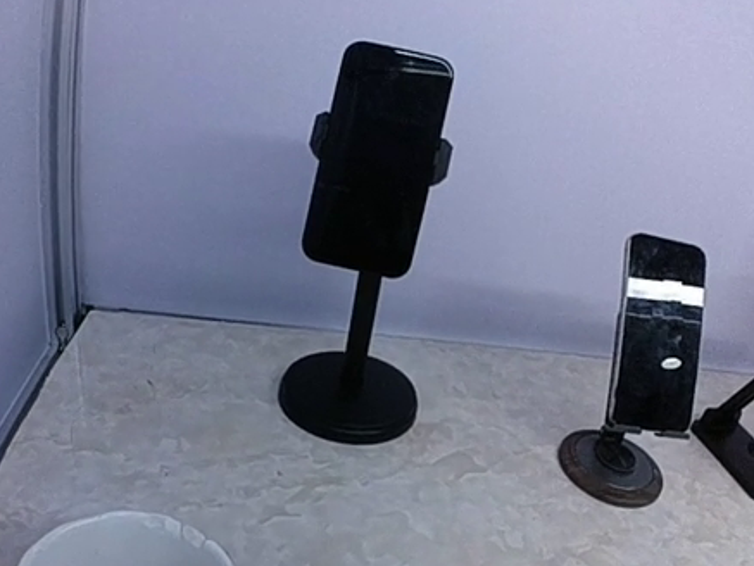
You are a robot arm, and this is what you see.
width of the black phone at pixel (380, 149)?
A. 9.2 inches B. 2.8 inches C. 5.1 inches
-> B
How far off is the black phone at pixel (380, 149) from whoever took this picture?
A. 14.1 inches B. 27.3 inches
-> A
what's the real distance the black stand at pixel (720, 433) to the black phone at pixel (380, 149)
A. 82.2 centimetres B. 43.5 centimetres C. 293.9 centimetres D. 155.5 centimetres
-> B
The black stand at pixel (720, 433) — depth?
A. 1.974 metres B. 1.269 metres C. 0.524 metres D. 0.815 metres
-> C
